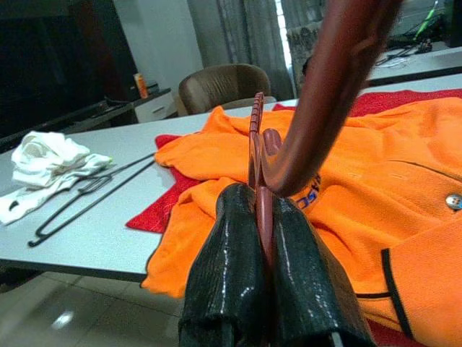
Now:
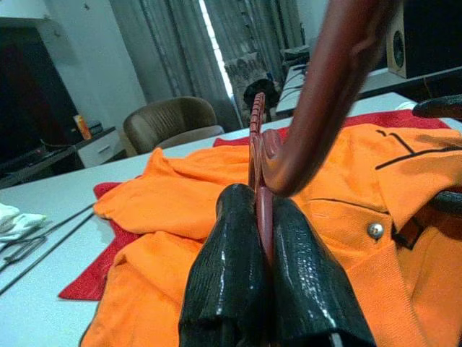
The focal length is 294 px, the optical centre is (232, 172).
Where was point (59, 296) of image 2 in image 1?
[126, 225]
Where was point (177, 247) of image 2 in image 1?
hidden
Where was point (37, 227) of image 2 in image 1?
[103, 168]
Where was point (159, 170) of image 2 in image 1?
[219, 127]
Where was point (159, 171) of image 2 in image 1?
[219, 128]
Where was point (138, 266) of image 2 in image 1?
[201, 205]
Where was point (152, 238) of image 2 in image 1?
[216, 183]
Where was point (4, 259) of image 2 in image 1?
[78, 190]
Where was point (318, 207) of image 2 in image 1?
[397, 168]
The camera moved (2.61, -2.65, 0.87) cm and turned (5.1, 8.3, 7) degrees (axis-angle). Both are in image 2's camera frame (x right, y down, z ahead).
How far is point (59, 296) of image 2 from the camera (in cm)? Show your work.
Same point in image 1: (126, 225)
Lens distortion: small
Corrected for the turn = (126, 225) rotated by (-5.1, -8.3, -7) degrees = (82, 274)
Disparity in x = 82 - 59 = 23 px
Pixels from centre = 82 - 232 = -150 px
Depth = (focal length · move right - pixels from centre · move ahead) / disparity = (294 · 2.61 - (-150) · 0.87) / 23 = (767.34 - (-130.5)) / 23 = 897.84 / 23 = 39.0 cm
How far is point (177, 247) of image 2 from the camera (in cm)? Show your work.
Same point in image 1: hidden, so can't triangulate
Depth ≈ 30.9 cm
